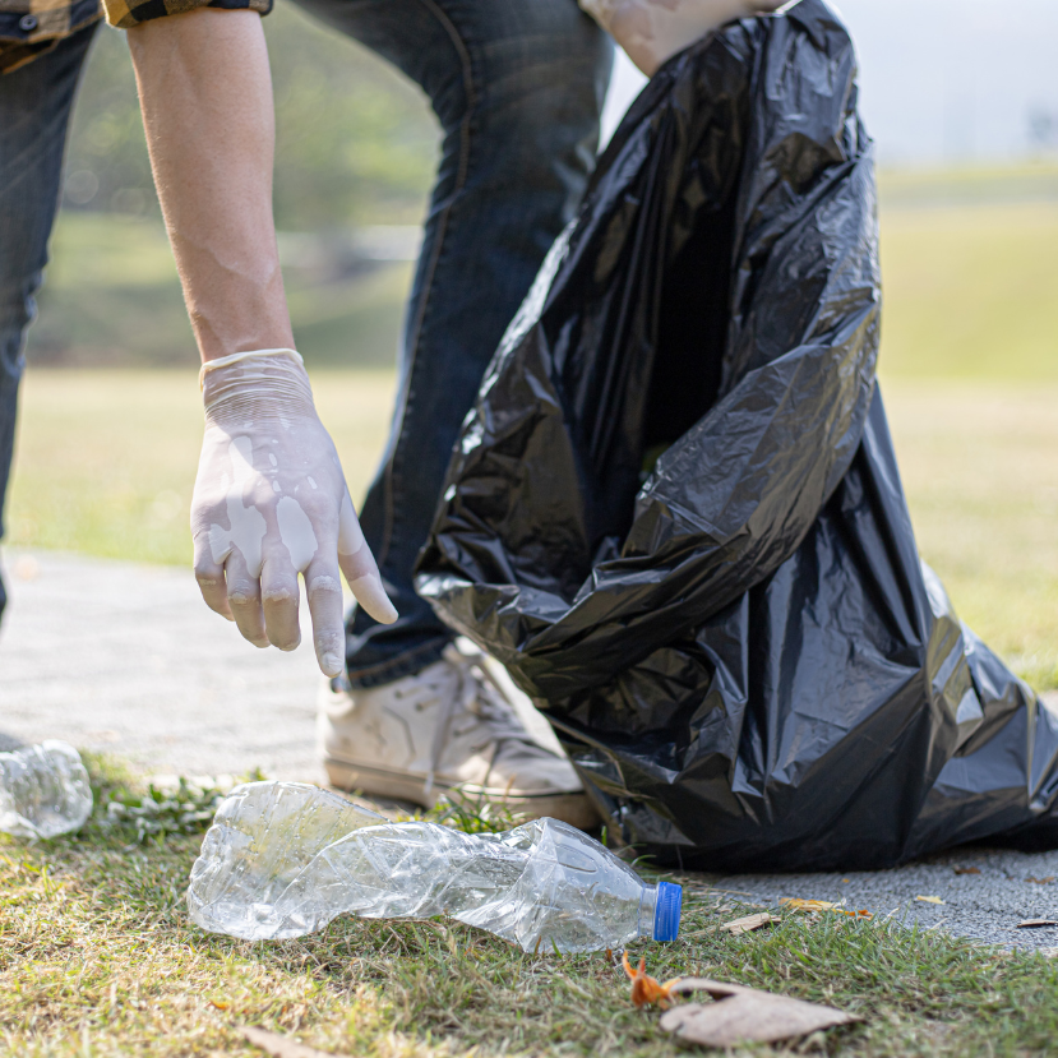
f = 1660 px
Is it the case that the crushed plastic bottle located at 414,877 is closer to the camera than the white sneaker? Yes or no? yes
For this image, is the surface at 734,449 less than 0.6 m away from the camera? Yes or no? no
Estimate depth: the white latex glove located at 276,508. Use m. I'd estimate 0.877 m.
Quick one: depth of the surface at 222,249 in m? Close to 0.930 m.
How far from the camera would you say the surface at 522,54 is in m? 1.170 m from the camera.
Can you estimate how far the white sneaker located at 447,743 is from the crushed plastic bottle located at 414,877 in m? About 0.252 m, straight-line.
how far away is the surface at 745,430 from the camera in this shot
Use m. 0.949 m or so.
